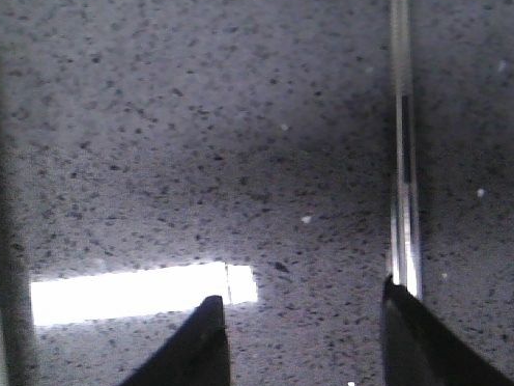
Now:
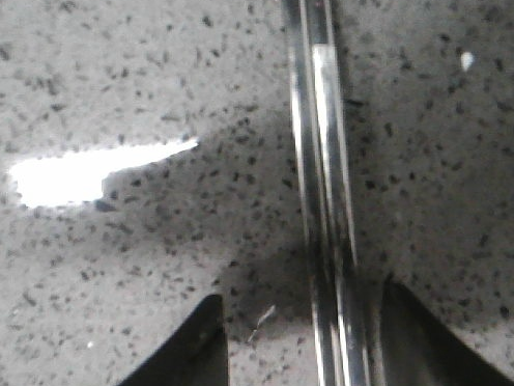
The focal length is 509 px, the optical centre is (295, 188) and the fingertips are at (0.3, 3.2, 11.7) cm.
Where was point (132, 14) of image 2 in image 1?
[312, 164]
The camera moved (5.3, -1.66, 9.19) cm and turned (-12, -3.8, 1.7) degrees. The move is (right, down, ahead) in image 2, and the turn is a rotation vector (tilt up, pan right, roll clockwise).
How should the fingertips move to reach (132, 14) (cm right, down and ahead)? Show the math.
Match in image 1: (312, 164)
Lens distortion: small
Without the rotation = (312, 164) rotated by (12, 3.8, -1.7) degrees = (345, 53)
Disparity in x = 345 − 132 = 213 px
Pixels from centre = 345 − 295 = 50 px
Depth = (focal length × move right − pixels from centre × move ahead) / disparity = (509 × 5.3 − 50 × 9.19) / 213 = (2697.7 − 459.5) / 213 = 2238.2 / 213 = 10.5 cm
Right of the camera = (x − centre x) × depth / focal length = (132 − 295) × 10.5 / 509 = -3.4 cm
Down from the camera = (y − centre y) × depth / focal length = (14 − 188) × 10.5 / 509 = -3.6 cm
From the fingertips = (right, down, depth) − fingertips = (-3.4, -3.6, 10.5) − (0.3, 3.2, 11.7) = (-3.7, -6.8, -1.2) cm
Would closing now pinch that exact spot? no
